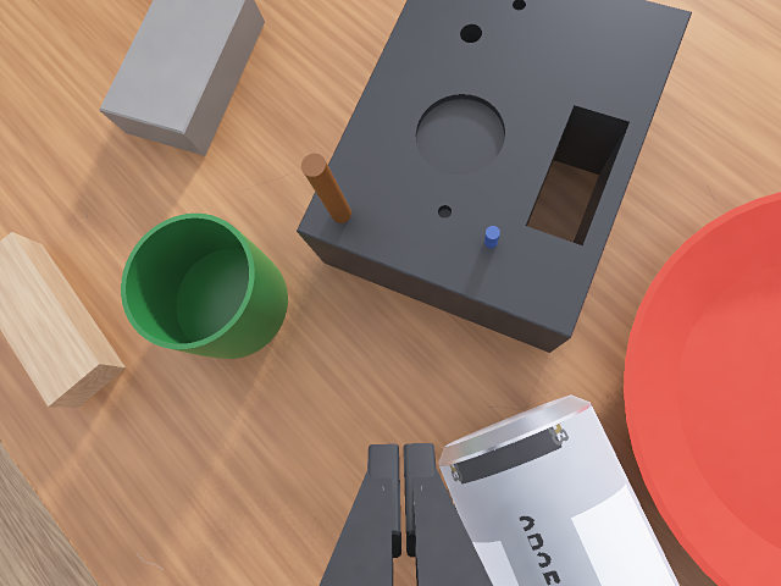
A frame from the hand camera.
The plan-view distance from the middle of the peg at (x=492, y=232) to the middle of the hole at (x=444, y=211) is 0.7 inches.
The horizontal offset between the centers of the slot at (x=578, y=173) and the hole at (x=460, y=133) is 1.7 inches.
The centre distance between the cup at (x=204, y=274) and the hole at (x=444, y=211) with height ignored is 3.7 inches.
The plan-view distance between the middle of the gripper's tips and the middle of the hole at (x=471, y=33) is 5.8 inches.
